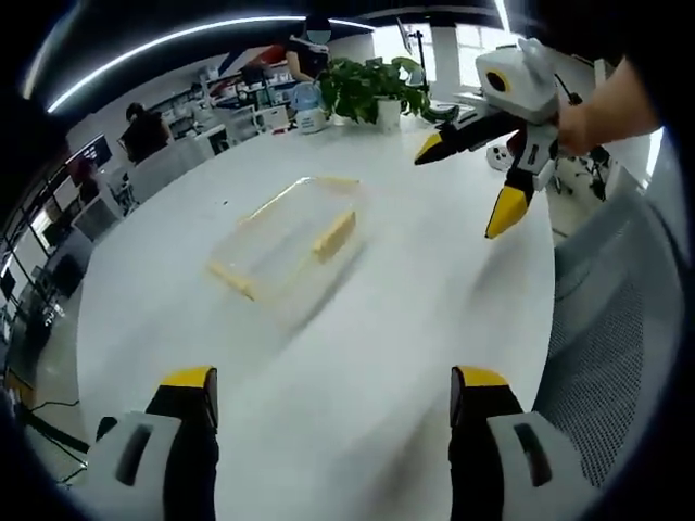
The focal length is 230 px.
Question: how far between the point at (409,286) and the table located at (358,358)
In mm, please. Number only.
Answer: 94

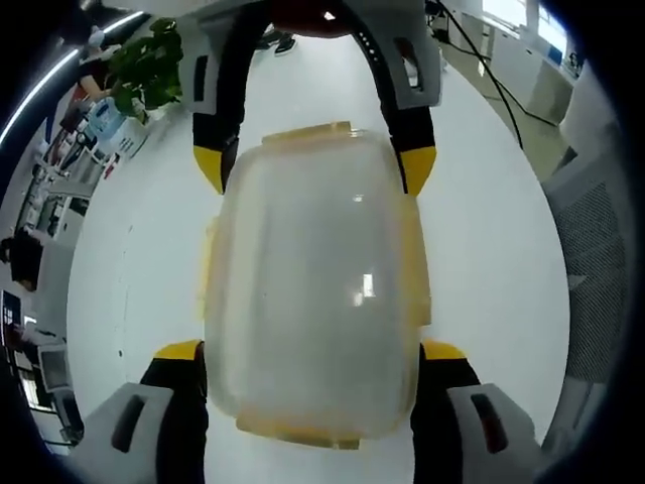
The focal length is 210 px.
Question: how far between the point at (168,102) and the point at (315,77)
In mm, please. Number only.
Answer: 423

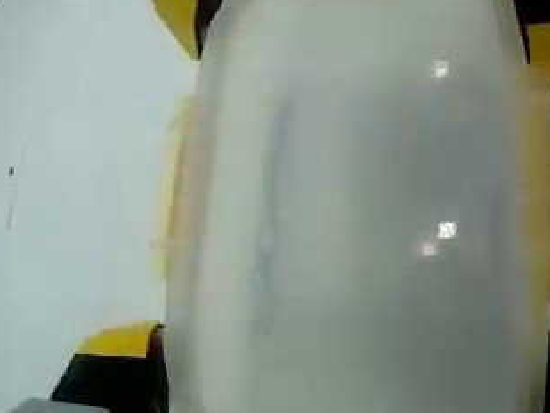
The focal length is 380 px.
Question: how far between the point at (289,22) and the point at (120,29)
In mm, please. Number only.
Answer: 194

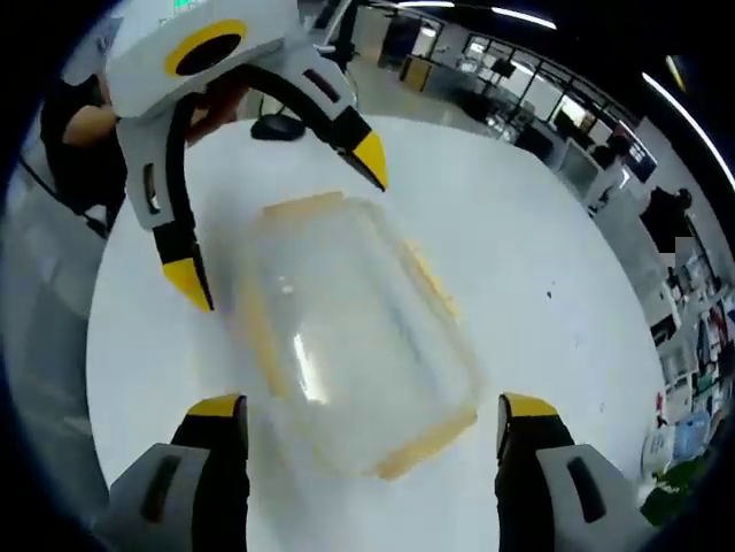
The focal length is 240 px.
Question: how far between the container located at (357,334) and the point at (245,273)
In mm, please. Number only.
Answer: 119

